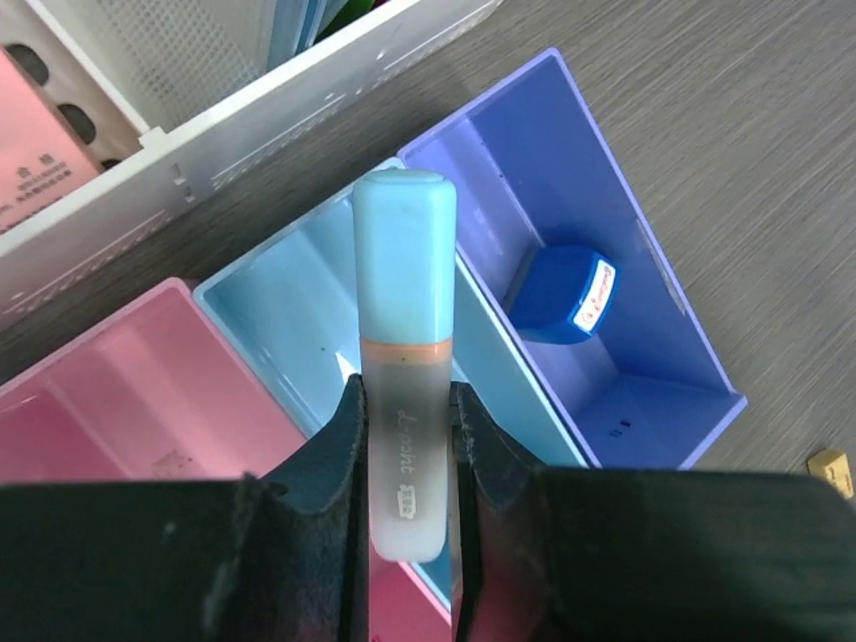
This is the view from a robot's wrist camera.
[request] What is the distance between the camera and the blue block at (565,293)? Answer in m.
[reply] About 0.222 m from the camera.
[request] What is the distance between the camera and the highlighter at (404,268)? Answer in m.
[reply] About 0.123 m from the camera.
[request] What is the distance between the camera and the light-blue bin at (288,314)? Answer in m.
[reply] About 0.228 m from the camera.
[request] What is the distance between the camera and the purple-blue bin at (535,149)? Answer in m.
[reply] About 0.225 m from the camera.
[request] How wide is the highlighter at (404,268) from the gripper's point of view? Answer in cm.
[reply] I'd say 2.3 cm.
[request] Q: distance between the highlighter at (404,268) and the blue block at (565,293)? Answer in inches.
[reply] My estimate is 4.6 in.
